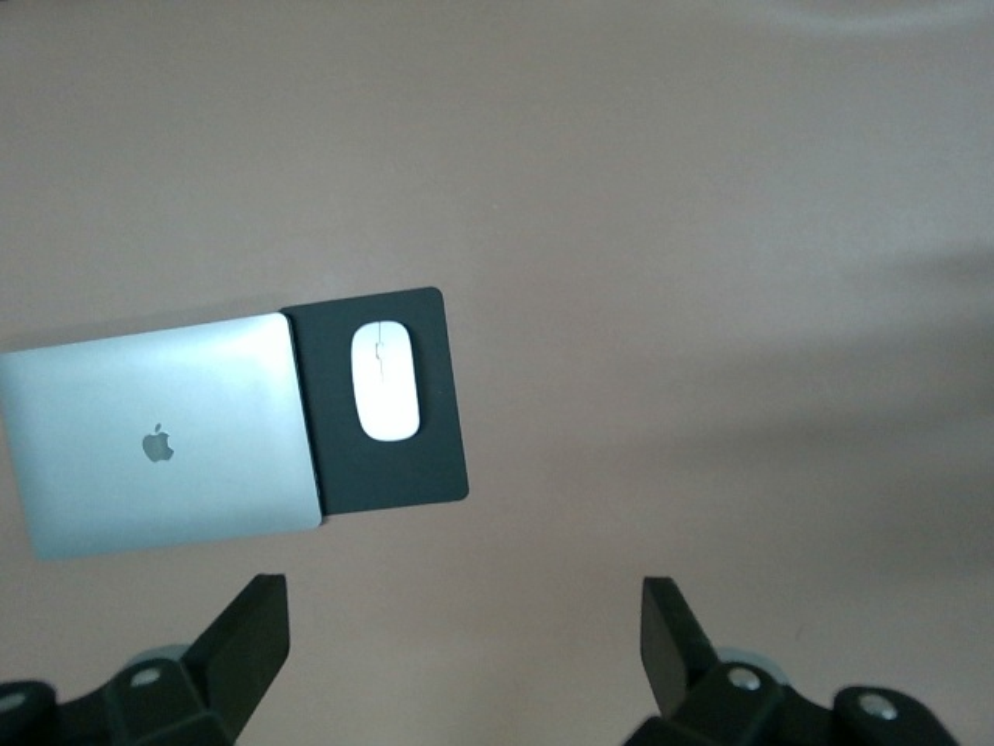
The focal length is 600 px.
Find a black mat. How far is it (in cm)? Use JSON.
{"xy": [443, 460], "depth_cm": 58.5}
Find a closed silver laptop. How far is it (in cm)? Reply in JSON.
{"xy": [148, 451], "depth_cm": 58.9}
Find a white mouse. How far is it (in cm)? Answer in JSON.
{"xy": [384, 379], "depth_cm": 57.4}
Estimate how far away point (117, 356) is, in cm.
58.0
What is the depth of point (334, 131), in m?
0.56
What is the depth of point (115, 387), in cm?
58.3
